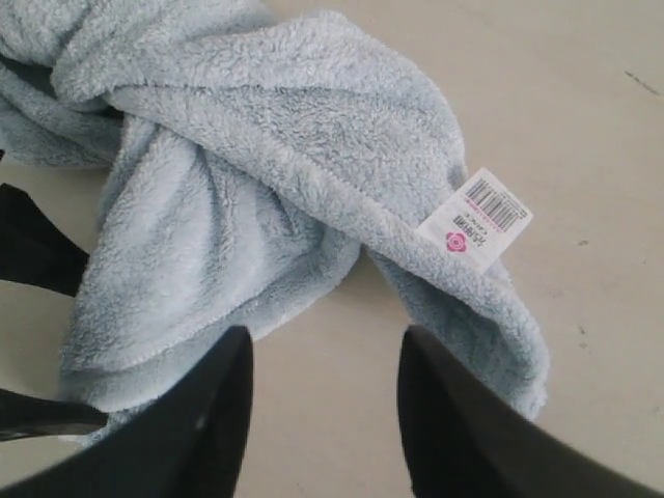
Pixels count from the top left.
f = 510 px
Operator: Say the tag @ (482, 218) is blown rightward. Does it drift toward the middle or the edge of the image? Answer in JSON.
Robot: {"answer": "the edge"}
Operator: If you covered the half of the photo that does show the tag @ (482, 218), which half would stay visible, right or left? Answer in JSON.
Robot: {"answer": "left"}
